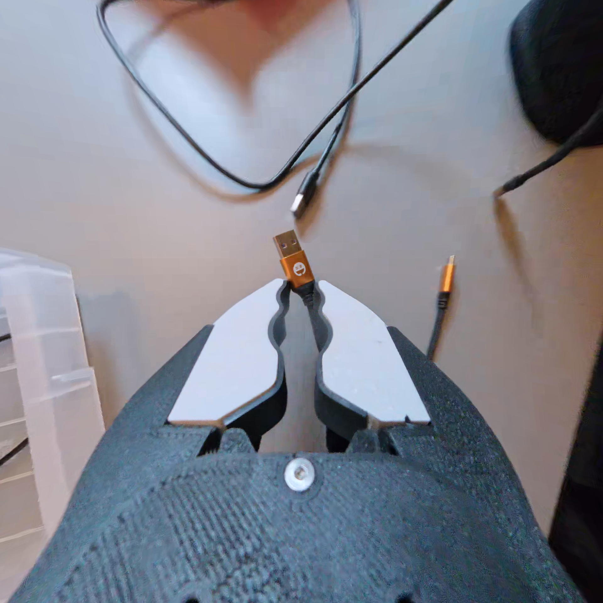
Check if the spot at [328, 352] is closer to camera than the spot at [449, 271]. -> yes
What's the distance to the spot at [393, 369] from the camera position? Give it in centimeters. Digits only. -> 7.8
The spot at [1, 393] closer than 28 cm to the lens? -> yes
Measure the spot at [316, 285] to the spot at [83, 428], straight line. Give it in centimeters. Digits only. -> 14.5
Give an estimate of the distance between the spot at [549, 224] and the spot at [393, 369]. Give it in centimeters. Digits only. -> 22.6
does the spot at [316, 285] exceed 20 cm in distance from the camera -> no
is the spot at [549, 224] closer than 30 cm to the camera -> yes
